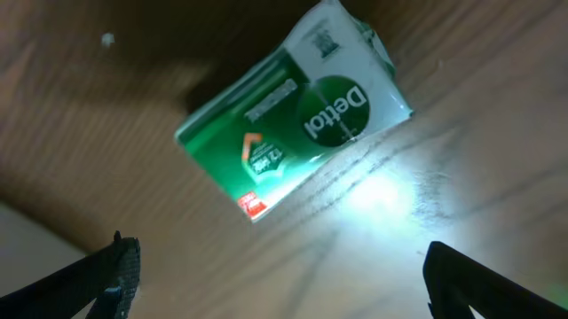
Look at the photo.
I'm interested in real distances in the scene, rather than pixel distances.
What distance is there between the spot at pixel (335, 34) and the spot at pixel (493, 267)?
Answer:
Approximately 16.5 cm
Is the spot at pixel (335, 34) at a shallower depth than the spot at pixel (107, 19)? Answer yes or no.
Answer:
Yes
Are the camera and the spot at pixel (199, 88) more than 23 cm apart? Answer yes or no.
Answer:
No
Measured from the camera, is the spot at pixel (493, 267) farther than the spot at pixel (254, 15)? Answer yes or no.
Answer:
Yes
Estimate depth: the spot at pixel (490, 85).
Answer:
Approximately 13.1 cm
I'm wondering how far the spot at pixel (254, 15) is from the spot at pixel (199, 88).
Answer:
Approximately 4.3 cm
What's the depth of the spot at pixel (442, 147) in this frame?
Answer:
Approximately 14.3 cm
